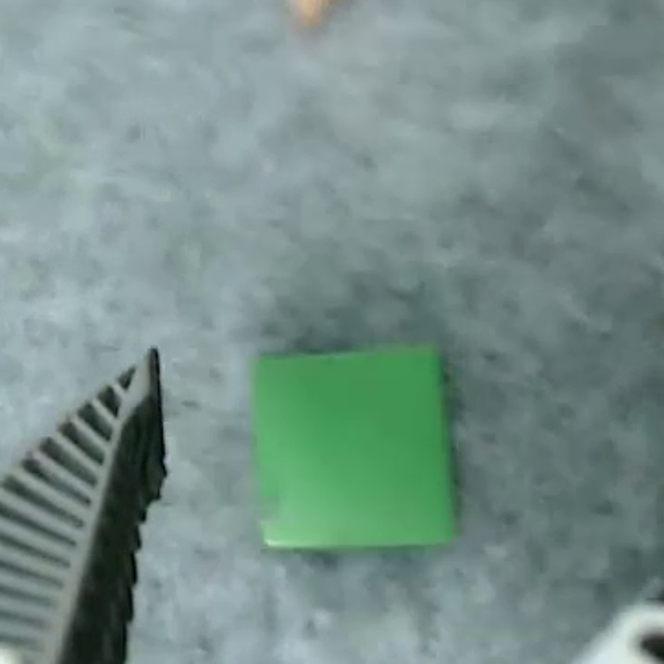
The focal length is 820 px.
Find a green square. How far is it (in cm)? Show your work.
Location: (353, 444)
Opposite edges: (253, 451), (453, 444)
Size in the image = √((453 - 253)² + (451 - 444)²) = 200 px
Physical size ≈ 3.6 cm
Distance = focal length × physical size / size in the image = 820 × 3.6 / 200 = 14.8 cm
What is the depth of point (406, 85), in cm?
16.4
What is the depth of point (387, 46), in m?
0.166
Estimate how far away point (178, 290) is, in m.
0.168
